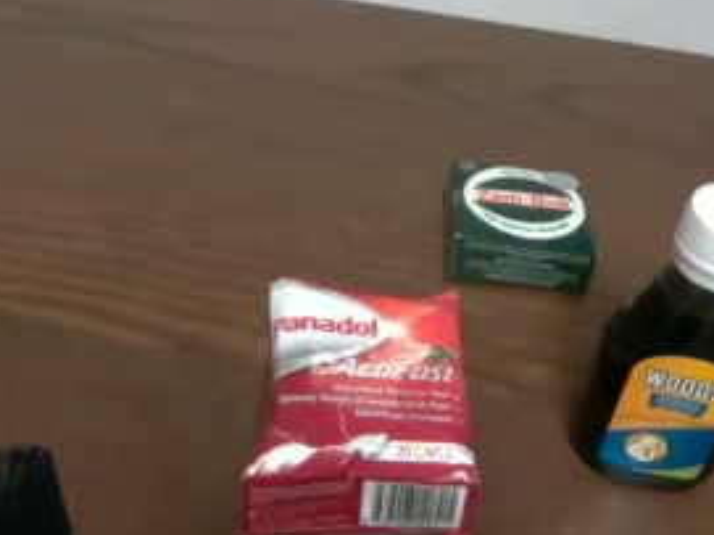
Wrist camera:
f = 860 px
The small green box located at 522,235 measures six centimetres across.
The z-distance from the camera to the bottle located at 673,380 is twenty-seven centimetres.
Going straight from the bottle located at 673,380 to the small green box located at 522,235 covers eleven centimetres.
